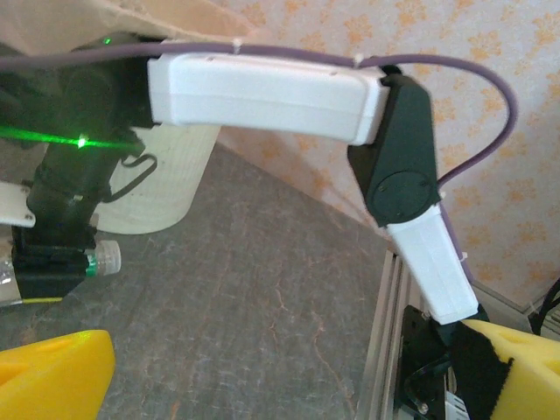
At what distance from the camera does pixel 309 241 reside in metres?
0.658

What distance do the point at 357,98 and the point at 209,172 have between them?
498 millimetres

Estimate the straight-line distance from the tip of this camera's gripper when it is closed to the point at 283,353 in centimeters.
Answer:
38.6

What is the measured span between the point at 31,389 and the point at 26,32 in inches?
14.50

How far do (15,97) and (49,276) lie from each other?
0.160 metres

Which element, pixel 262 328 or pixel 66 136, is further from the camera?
pixel 262 328

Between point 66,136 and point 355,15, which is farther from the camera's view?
point 355,15

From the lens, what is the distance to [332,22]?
659 mm

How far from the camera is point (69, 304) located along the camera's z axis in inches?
15.47

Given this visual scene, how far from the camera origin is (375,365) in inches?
19.18

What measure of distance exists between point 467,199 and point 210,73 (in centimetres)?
63.7

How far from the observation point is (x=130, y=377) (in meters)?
0.357

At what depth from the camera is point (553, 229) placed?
0.668m

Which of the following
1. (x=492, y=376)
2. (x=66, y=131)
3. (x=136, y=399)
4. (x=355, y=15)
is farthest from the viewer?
(x=355, y=15)

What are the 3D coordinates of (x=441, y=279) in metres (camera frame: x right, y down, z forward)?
(0.182, 0.075, 0.376)

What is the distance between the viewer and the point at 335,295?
56.9 cm

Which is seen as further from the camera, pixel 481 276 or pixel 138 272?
pixel 481 276

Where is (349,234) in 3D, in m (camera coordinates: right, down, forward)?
(0.156, 0.051, 0.728)

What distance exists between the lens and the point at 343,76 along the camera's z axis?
0.253 m

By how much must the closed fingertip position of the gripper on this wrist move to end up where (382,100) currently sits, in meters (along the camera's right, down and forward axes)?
(0.079, -0.117, 0.162)

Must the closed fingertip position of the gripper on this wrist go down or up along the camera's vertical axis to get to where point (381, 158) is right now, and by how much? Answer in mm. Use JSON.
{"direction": "up", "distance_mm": 75}

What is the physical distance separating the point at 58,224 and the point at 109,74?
0.153 metres

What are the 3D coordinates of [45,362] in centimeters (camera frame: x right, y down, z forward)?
(-5.0, 3.3, 7.4)

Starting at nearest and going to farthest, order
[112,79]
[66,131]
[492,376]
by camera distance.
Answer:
[492,376] → [112,79] → [66,131]

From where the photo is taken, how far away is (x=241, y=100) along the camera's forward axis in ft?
0.861

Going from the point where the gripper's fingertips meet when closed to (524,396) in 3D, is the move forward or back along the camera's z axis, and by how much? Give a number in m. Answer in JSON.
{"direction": "back", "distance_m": 0.031}

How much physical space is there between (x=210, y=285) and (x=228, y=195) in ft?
0.758
